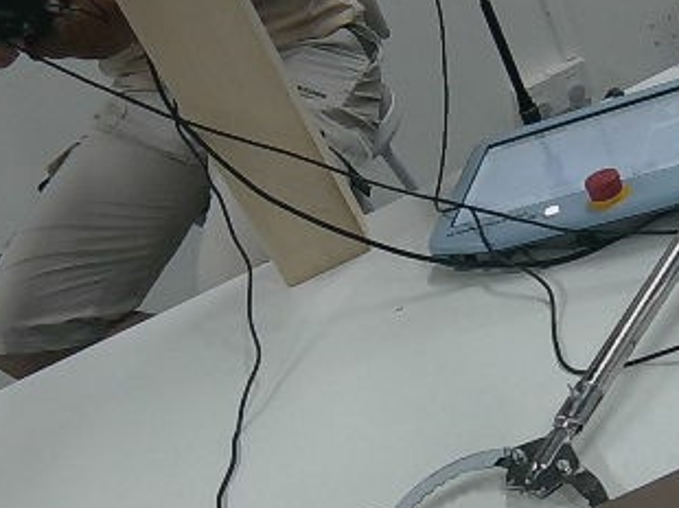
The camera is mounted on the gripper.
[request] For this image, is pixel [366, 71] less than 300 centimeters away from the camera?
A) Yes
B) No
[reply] A) Yes
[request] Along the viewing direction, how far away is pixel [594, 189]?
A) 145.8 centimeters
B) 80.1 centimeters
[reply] B) 80.1 centimeters
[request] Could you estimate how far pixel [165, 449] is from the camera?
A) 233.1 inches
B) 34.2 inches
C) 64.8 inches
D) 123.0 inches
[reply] B) 34.2 inches
